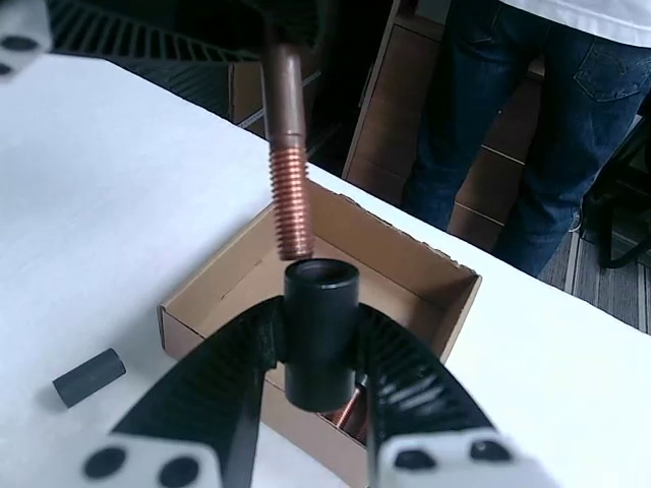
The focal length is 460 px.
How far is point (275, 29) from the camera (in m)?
0.107
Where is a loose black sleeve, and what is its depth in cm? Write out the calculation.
Pixel: (87, 377)
Endpoints: (82, 364), (97, 390)
Apparent span = √((97 − 82)² + (390 − 364)²) = 30 px
Real span ≈ 1.7 cm
Distance from the camera = focal length × real span ÷ apparent span = 460 × 1.7 ÷ 30 = 26.1 cm
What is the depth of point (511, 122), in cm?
112.7
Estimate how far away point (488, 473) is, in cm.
7.4
